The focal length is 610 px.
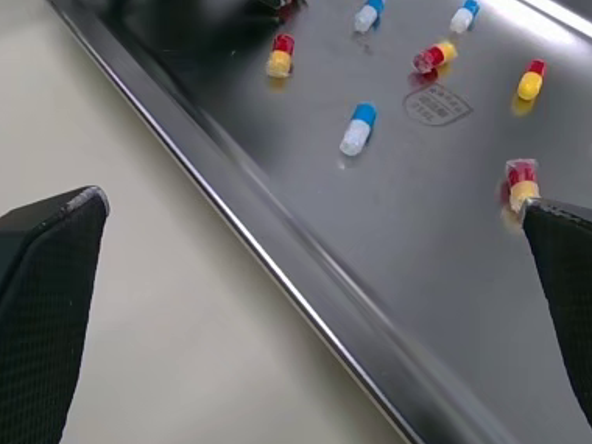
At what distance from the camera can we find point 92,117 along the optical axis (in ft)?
0.69

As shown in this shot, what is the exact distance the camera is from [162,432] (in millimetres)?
145

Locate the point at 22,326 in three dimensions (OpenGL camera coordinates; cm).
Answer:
(-3.0, -1.1, -6.6)

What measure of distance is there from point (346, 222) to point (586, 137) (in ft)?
0.34

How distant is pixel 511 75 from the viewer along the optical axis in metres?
0.24

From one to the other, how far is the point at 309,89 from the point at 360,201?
57 millimetres

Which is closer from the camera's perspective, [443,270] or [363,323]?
[363,323]

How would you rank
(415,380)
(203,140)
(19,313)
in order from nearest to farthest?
(19,313)
(415,380)
(203,140)

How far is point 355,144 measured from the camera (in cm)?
20.6

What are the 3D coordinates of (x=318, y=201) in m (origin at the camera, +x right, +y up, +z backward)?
(0.007, 0.006, -0.194)

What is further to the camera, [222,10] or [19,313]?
[222,10]

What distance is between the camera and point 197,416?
0.15 metres

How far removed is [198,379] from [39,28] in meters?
0.17

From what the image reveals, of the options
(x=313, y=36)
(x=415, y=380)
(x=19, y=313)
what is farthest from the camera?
(x=313, y=36)

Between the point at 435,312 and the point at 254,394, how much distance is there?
2.17 inches

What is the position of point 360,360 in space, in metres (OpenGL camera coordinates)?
(0.014, -0.030, -0.135)

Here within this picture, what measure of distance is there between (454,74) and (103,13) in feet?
0.48

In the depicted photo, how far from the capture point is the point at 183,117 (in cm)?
18.5

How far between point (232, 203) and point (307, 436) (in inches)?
2.38

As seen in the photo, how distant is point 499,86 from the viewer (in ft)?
0.79

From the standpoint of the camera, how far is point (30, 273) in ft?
0.22

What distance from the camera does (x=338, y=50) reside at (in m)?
0.25
